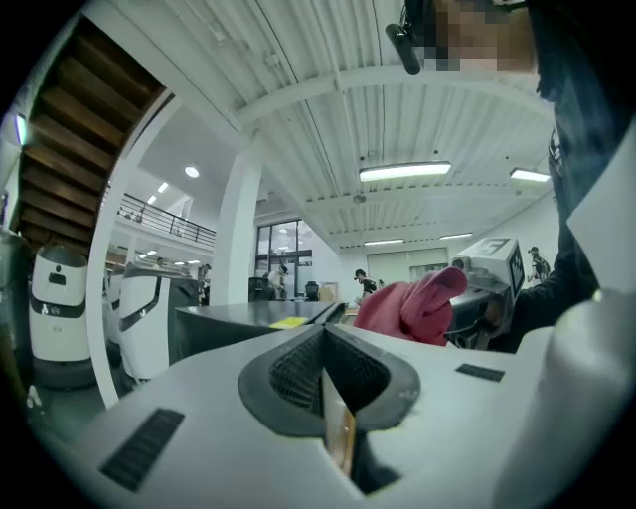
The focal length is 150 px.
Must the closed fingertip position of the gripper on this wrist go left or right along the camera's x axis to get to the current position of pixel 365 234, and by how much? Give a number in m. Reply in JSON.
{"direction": "right", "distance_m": 1.335}

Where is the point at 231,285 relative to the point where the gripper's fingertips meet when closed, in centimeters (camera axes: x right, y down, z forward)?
(-70.6, 22.4, 92.6)

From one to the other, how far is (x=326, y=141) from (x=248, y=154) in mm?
934

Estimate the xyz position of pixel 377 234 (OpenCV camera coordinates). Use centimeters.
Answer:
(171.9, -48.9, 448.2)

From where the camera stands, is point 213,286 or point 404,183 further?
point 404,183

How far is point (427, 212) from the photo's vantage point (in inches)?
128.33

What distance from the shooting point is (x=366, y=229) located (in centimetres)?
440.6

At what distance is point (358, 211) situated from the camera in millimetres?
3372

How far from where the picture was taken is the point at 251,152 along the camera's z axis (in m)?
1.338

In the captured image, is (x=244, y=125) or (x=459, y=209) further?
(x=459, y=209)

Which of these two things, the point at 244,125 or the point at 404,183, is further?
the point at 404,183

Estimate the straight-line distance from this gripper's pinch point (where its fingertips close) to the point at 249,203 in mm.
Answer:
1478

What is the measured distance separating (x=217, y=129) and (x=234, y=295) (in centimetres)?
158.1

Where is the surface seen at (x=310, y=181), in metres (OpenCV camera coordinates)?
(-0.187, -1.145, 2.374)

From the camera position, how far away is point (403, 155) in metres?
1.733

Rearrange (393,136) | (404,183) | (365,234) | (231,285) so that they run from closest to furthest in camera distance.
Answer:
1. (231,285)
2. (393,136)
3. (404,183)
4. (365,234)

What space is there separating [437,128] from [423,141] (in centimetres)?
25.1

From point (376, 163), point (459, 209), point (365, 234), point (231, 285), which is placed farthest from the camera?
point (365, 234)

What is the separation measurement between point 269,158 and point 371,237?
3734 mm

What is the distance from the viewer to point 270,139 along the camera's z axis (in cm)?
155.2

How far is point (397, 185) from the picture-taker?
2.408 metres

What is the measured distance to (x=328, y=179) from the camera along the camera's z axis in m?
2.333

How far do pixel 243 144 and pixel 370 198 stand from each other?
2164mm

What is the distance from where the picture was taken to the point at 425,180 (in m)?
2.181

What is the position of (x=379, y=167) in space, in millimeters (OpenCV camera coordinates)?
(699, -1005, 1631)

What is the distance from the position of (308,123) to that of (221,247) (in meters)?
1.569

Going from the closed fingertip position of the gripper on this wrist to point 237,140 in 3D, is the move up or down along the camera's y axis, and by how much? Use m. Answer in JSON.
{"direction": "up", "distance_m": 1.198}
